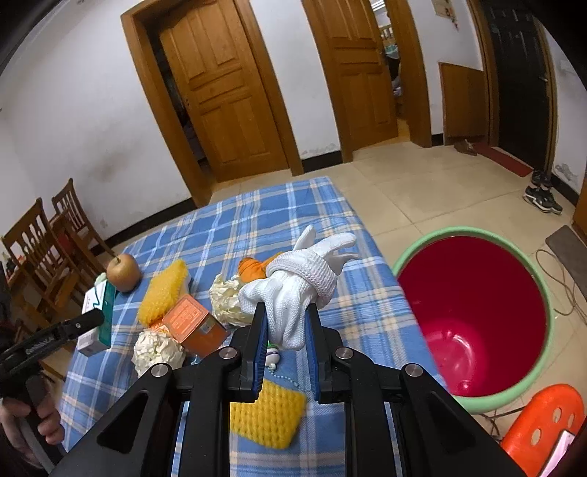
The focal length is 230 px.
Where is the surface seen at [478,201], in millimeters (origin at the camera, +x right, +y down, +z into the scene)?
(1202, -310, 1035)

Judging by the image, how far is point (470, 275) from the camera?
0.28 meters

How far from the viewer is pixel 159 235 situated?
460 mm

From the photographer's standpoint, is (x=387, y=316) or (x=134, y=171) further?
(x=134, y=171)

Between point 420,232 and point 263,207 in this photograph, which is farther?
point 420,232

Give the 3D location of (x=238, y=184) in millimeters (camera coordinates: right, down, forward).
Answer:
(-474, -632, 2057)

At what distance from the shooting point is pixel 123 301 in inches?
12.84

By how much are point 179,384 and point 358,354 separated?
0.211 feet

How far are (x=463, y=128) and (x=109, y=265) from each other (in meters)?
2.81

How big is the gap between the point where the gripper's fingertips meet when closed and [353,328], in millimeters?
101

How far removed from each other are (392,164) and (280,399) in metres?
1.89

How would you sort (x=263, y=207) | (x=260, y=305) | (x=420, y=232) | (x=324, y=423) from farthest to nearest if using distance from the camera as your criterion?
(x=420, y=232), (x=263, y=207), (x=324, y=423), (x=260, y=305)

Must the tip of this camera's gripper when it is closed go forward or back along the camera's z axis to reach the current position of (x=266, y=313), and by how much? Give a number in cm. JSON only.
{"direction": "back", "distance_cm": 2.4}

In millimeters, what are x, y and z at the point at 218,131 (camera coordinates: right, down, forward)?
(-653, -1115, 1846)

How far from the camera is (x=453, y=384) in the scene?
28.8cm

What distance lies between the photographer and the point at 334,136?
1666 mm

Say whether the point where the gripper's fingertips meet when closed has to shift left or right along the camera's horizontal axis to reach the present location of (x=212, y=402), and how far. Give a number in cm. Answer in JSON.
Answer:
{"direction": "left", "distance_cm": 2.2}

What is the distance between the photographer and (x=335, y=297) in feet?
0.77

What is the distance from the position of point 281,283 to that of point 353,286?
148 millimetres

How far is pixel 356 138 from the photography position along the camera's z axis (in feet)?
6.40

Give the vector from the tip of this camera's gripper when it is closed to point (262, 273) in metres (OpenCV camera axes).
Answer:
(-0.032, -0.010, 0.135)

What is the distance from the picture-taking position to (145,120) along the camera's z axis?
130.8 cm

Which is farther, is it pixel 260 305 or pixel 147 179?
pixel 147 179

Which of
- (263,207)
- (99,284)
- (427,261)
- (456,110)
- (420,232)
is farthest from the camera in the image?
(456,110)

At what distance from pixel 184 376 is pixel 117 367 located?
0.28 metres

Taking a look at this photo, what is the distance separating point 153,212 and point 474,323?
7.620 ft

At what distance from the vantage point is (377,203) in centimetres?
129.3
